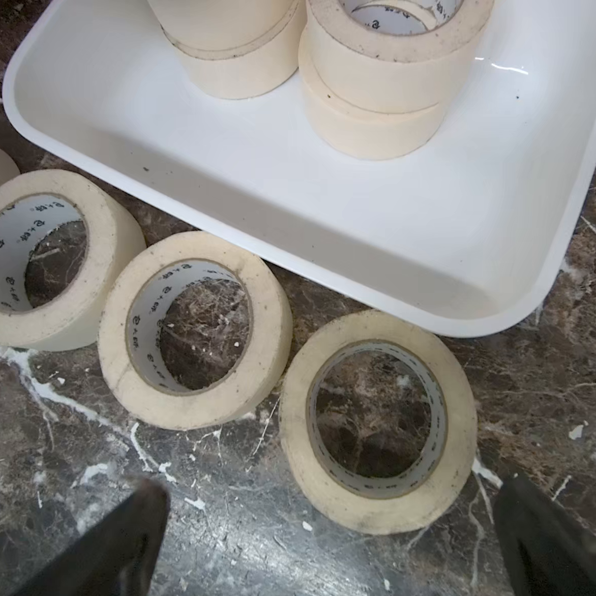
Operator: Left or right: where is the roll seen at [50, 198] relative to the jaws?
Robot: Looks like left.
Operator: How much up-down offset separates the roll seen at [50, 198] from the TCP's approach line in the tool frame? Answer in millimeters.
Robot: That's 42 millimeters up, gripper frame.
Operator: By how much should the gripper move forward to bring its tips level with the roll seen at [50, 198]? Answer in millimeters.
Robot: I'd say 182 millimeters.
